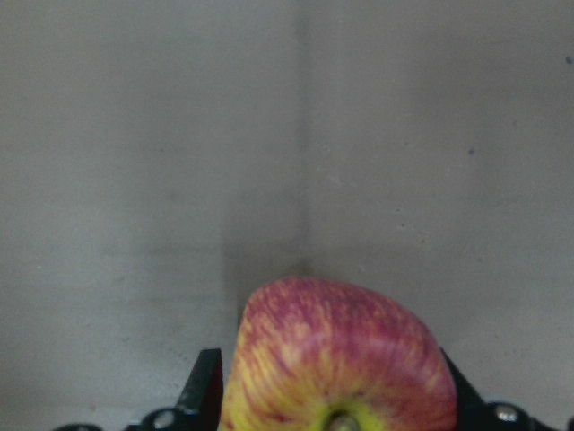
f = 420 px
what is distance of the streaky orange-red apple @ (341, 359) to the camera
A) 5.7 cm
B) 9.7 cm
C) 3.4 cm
B

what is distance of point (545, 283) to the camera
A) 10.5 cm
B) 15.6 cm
B

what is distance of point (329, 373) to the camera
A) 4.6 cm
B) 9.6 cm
B

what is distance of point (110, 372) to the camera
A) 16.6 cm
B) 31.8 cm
A

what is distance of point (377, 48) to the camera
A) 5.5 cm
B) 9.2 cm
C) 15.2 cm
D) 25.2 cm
C

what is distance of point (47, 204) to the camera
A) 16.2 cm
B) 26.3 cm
A

